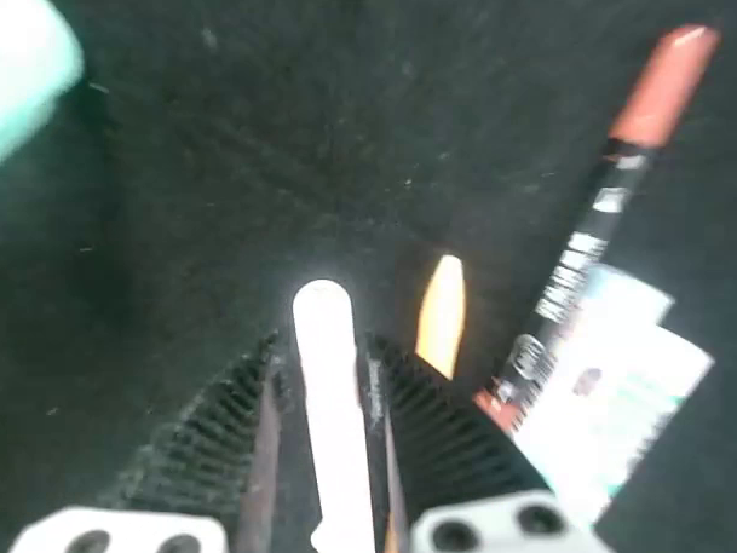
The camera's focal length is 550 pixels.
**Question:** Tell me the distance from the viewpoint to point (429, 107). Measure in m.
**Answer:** Around 0.144m

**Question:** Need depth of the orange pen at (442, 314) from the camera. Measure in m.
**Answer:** Around 0.152m

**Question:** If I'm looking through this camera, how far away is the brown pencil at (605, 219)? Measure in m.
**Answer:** Around 0.154m

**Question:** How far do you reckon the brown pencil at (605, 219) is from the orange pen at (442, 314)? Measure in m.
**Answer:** Around 0.053m

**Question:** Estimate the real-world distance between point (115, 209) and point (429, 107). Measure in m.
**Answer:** Around 0.089m

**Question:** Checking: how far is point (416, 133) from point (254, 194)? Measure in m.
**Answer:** Around 0.047m

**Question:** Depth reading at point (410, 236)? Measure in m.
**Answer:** Around 0.154m

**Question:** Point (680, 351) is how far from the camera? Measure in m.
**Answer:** Around 0.158m

